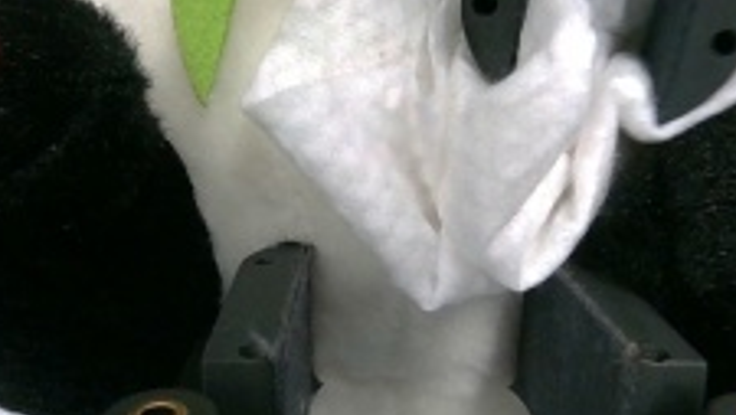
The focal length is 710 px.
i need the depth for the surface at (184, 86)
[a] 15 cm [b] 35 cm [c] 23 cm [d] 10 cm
[d] 10 cm
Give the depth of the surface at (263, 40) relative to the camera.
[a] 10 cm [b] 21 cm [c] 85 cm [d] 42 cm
[a] 10 cm
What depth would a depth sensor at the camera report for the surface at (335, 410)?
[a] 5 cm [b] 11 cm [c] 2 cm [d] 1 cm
[b] 11 cm
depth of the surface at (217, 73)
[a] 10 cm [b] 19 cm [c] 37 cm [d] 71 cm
[a] 10 cm
